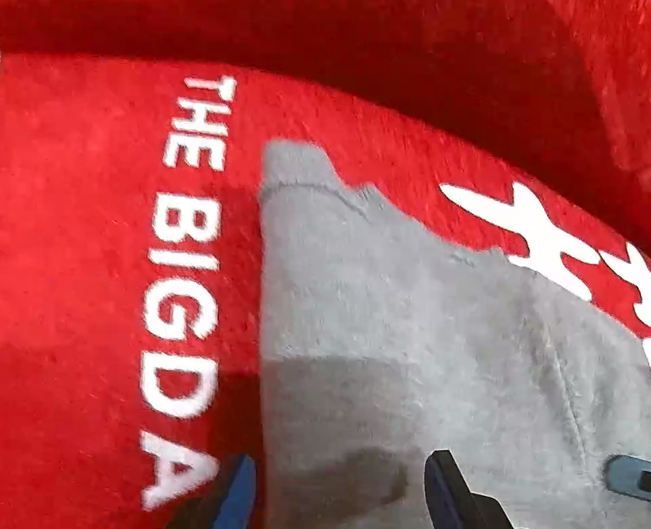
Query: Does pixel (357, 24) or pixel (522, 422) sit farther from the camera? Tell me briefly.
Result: Of pixel (357, 24) and pixel (522, 422), the one with the larger depth is pixel (357, 24).
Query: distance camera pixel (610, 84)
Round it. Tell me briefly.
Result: Relative to the camera, pixel (610, 84) sits at a depth of 0.23 meters.
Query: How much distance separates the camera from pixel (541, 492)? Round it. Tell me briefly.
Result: The z-distance from the camera to pixel (541, 492) is 0.16 meters.
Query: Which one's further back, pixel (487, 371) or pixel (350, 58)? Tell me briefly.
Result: When pixel (487, 371) and pixel (350, 58) are compared by camera distance, the farther is pixel (350, 58).
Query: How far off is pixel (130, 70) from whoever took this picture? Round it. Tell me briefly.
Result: From the lens, pixel (130, 70) is about 0.26 meters away.
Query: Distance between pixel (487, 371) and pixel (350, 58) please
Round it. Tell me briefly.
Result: Pixel (487, 371) and pixel (350, 58) sit about 0.22 meters from each other.
